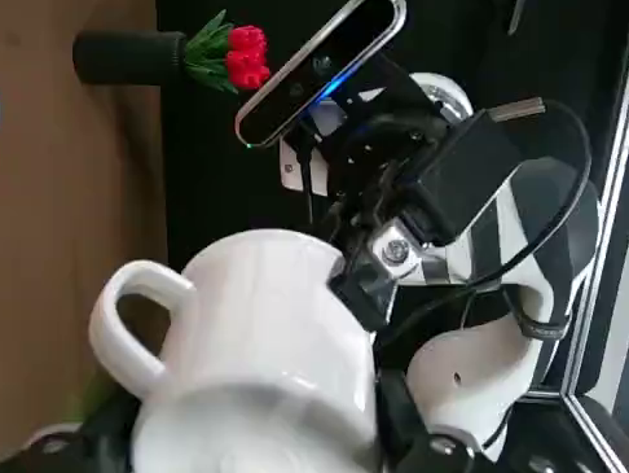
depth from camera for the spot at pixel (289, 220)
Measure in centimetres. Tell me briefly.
Depth: 136.1 centimetres.
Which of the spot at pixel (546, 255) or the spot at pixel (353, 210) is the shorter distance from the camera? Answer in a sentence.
The spot at pixel (353, 210) is closer to the camera.
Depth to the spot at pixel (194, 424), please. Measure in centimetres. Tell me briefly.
About 12.9 centimetres from the camera.
